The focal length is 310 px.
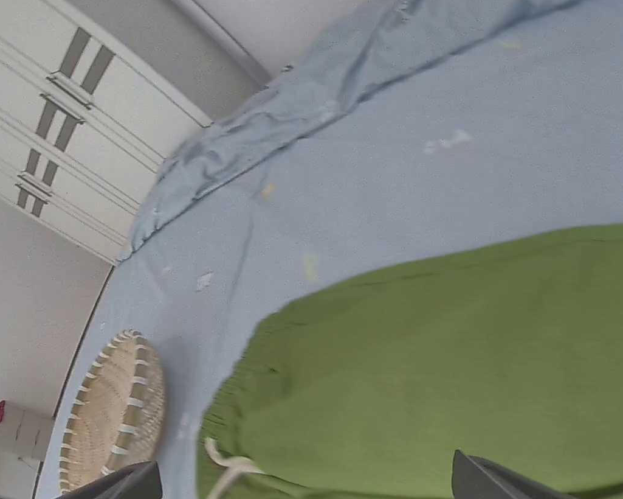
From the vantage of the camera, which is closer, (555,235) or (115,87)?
(555,235)

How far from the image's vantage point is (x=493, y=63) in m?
0.364

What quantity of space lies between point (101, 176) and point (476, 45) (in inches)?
66.30

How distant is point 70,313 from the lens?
2059 millimetres

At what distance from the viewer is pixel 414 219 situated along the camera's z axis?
0.965ft

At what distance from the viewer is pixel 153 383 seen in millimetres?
333

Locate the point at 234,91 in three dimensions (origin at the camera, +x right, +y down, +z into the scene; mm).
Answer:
(-340, -731, 1381)

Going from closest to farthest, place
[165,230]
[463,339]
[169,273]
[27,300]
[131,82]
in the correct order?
[463,339]
[169,273]
[165,230]
[131,82]
[27,300]

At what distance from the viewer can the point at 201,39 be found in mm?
1320

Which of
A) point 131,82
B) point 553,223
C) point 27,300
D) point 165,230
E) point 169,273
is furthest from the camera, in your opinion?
point 27,300

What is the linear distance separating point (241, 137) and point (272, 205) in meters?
0.277

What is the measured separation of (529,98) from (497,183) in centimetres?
13.1

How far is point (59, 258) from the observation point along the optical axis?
6.522 feet

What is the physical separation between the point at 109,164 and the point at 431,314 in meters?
1.673

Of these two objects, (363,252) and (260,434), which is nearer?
(260,434)

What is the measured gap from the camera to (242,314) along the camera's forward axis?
0.379m

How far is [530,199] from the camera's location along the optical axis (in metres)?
0.229

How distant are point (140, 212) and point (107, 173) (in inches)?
25.20

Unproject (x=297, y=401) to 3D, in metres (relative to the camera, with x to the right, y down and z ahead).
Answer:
(-0.009, 0.101, 0.196)

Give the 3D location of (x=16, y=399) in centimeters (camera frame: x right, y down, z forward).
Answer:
(-248.3, 112.9, 178.1)

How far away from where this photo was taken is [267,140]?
63.3 cm

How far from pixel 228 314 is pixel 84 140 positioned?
1440 millimetres
